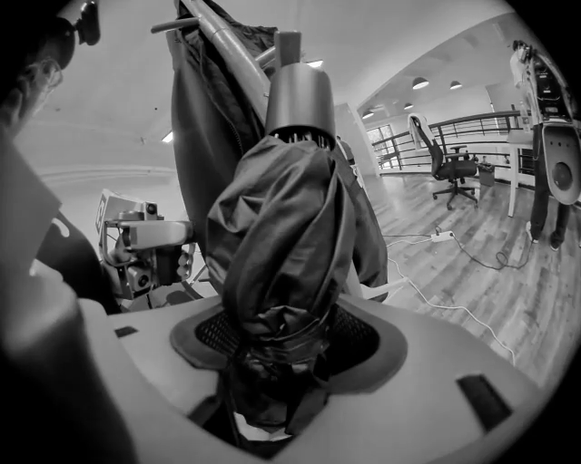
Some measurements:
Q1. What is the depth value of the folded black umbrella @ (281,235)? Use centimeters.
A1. 6.8 centimeters

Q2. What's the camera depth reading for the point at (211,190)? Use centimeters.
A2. 19.6 centimeters

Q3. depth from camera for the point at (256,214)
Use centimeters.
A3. 7.2 centimeters

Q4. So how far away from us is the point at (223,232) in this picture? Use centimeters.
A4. 7.5 centimeters

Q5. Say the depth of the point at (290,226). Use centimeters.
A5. 6.8 centimeters

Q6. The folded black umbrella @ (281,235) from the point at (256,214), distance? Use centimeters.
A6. 1.8 centimeters

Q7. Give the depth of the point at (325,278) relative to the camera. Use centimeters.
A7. 7.6 centimeters

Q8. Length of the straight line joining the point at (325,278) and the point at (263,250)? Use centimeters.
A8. 4.0 centimeters

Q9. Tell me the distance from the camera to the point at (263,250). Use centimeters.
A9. 6.8 centimeters

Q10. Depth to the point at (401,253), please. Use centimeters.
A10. 111.9 centimeters

